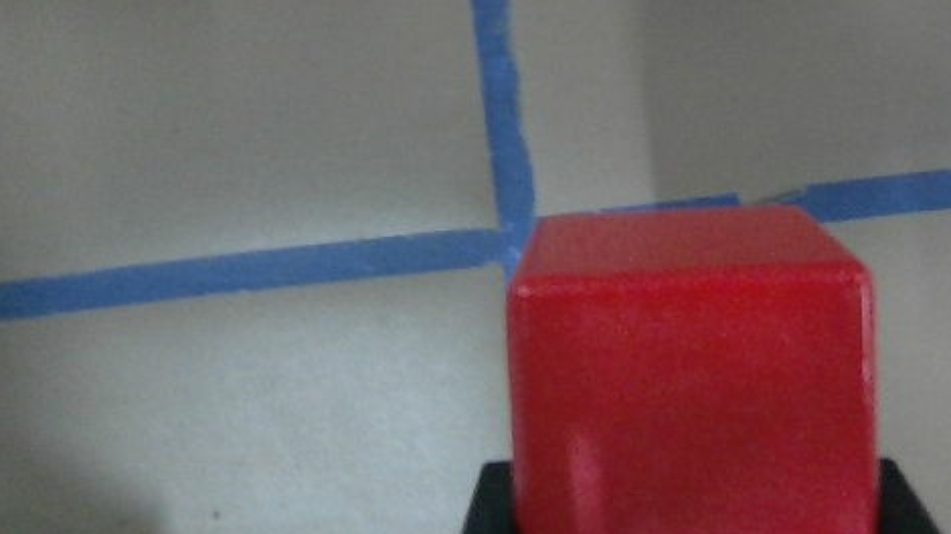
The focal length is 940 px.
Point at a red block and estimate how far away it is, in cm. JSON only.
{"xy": [690, 348], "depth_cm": 12.7}
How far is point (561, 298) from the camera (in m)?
0.13
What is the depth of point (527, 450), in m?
0.13
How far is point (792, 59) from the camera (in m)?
0.23
